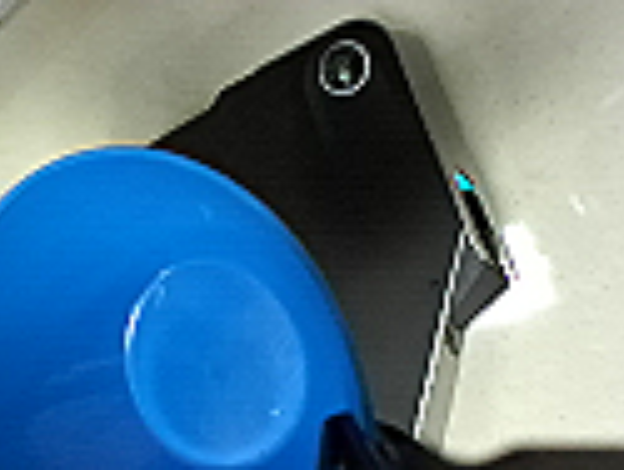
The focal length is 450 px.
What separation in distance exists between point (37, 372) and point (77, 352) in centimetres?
1.6

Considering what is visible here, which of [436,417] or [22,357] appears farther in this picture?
[436,417]

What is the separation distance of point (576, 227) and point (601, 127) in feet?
0.448

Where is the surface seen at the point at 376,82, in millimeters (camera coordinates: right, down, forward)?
(64, -152, 452)

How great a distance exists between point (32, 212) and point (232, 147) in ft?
1.215

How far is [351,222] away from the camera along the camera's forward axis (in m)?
0.456

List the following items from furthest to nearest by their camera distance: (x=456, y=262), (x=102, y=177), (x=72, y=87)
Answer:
1. (x=72, y=87)
2. (x=456, y=262)
3. (x=102, y=177)

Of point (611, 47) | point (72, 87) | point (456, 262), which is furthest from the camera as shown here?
point (72, 87)

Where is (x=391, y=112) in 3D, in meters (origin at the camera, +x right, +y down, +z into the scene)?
(0.077, -0.120, 0.444)

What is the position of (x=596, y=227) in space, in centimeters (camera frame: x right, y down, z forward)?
(38.6, -1.0, 63.5)

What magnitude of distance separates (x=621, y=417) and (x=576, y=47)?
50.8 centimetres

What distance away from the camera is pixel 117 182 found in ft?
0.530

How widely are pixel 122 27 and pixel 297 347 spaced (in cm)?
96.3

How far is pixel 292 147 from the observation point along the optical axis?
49.1cm

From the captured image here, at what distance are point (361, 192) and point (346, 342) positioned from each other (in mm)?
317

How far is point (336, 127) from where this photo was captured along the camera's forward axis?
1.541 feet

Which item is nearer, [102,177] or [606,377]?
[102,177]

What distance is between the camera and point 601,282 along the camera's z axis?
2.094 ft

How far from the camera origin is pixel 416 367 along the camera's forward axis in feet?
1.399

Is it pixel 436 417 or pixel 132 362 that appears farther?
pixel 436 417

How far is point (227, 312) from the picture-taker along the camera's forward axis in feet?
0.606

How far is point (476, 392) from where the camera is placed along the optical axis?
2.316 ft

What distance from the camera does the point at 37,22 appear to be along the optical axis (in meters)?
1.008
